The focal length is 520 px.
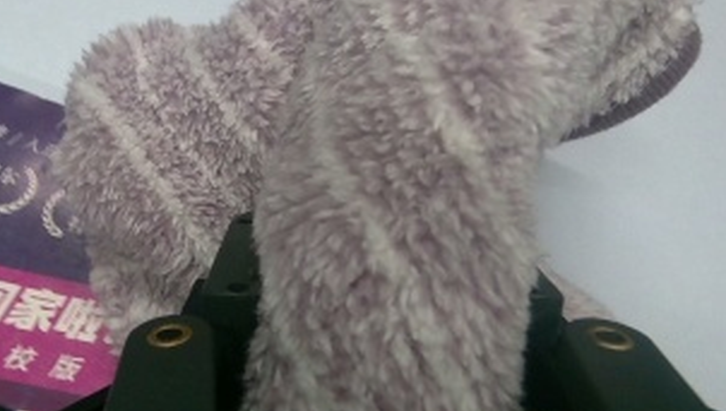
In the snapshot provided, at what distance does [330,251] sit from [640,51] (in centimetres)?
7.5

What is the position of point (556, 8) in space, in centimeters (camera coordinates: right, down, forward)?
(3.0, -3.1, 8.6)

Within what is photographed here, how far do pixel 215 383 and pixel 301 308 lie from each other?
14 mm

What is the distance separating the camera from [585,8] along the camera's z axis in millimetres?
89

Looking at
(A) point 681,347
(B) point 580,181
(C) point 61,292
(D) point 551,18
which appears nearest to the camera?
(D) point 551,18

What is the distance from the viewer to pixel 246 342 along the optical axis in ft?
0.231

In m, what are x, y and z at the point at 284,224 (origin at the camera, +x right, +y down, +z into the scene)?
(-0.011, 0.003, 0.073)

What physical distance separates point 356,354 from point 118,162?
5.6cm

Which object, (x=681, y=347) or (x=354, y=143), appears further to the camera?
(x=681, y=347)

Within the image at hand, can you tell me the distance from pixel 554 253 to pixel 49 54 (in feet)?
0.526

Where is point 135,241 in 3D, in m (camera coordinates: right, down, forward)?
(-0.039, 0.006, 0.087)

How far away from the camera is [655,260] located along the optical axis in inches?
6.08

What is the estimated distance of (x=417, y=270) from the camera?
0.213 ft

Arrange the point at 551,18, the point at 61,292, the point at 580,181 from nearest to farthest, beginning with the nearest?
the point at 551,18 < the point at 61,292 < the point at 580,181

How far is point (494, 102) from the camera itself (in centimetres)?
7.5

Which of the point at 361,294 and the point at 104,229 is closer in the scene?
the point at 361,294

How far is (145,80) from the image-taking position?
0.308ft

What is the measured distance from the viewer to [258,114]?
0.092m

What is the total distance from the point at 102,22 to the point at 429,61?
0.135 metres

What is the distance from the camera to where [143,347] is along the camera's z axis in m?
0.063

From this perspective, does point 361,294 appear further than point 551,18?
No

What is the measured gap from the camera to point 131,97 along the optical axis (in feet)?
0.301

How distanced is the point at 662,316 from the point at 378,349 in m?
0.115
